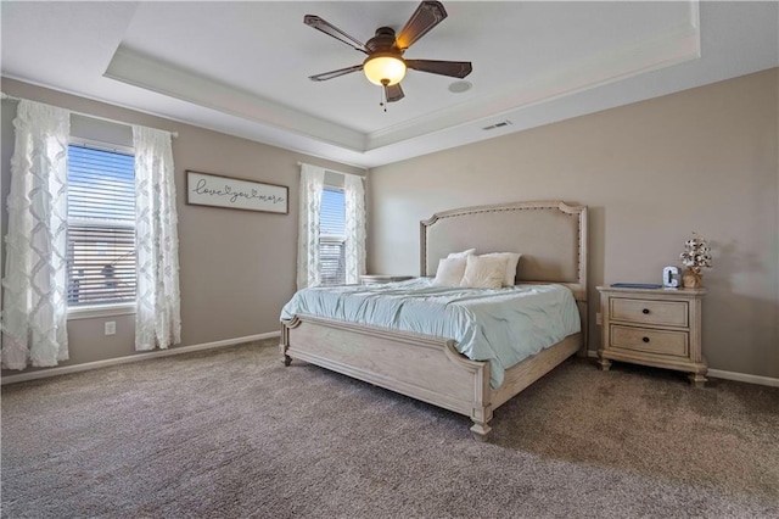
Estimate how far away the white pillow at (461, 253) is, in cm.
428.9
